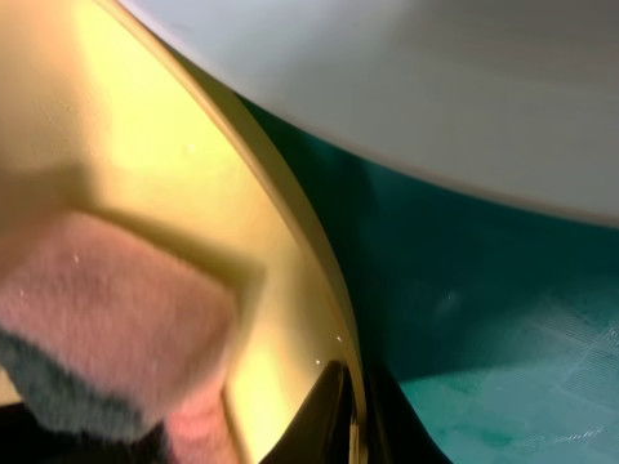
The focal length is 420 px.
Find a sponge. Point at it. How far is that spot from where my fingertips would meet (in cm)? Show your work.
Where the fingertips would meet: at (355, 384), depth ≈ 9.5 cm
Sponge: at (99, 320), depth ≈ 9.6 cm
Ahead = object depth − fingertip depth = 9.6 − 9.5 = 0.1 cm
Right of the fingertips ≈ -5.9 cm
Down from the fingertips ≈ -1.4 cm
Total distance = √(ahead² + right² + down²) = √(0.1² + (-5.9)² + (-1.4)²) = 6.1 cm
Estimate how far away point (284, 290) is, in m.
0.092
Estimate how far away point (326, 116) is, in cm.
7.3
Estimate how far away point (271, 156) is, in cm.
8.0
